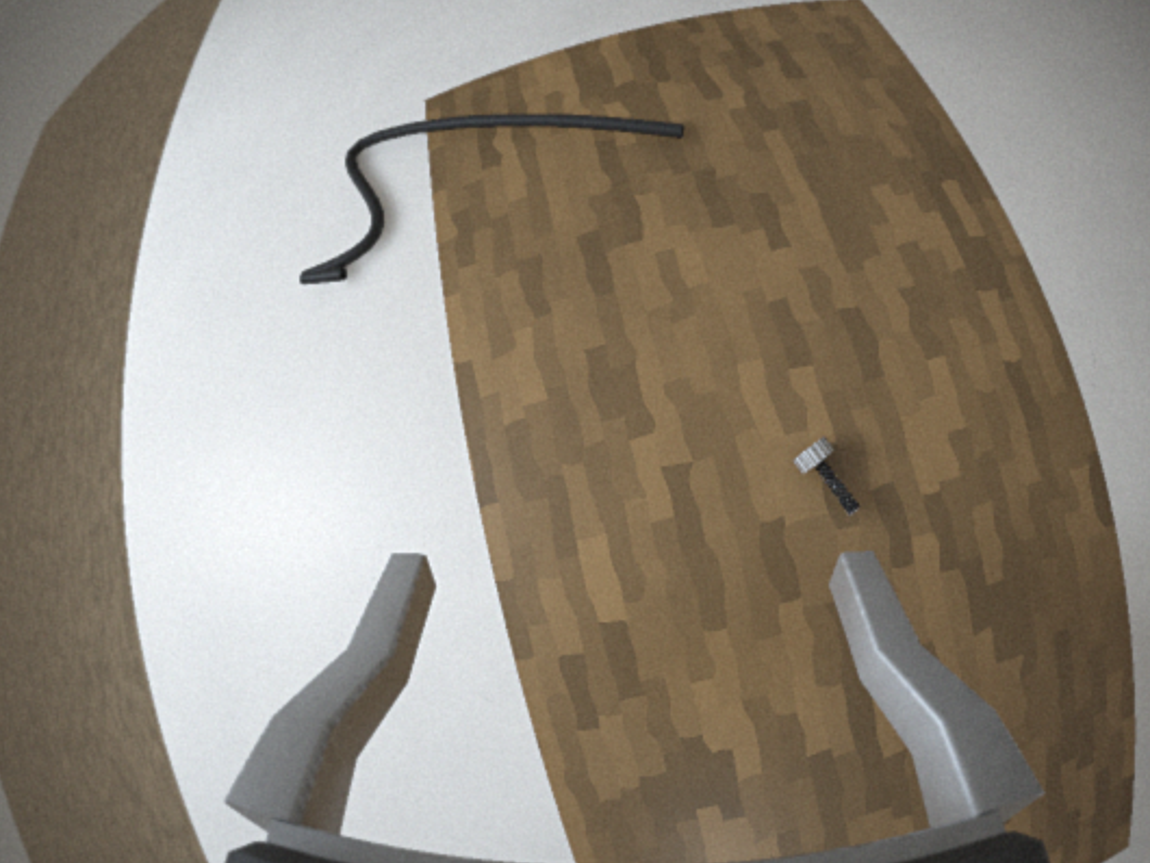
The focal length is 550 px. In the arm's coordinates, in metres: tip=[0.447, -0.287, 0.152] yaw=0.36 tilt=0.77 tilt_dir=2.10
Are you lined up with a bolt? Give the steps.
Bolt: at (825, 473)
Where the gripper would land if lowered straight down: (661, 560)
Gap right in the image ≈ 0.058 m
Gap up in the image ≈ 0.029 m
Image right, in the arm's axes = (cos(yaw), sin(yaw)) = (cos(0.36), sin(0.36)) = (0.936, 0.352)
Image up, in the arm's axes = (-sin(yaw), cos(yaw)) = (-0.352, 0.936)
Move = gap right × image right + gap up × image up = 0.058 × (0.936, 0.352) + 0.029 × (-0.352, 0.936) = (0.044, 0.048) m
Target = tip + move = (0.447, -0.287) + (0.044, 0.048) = (0.491, -0.239) m
Length of the move = √(0.044² + 0.048²) = 0.065 m
Lined up (within 0.02 m)? 0.065 ≥ 0.02, so no
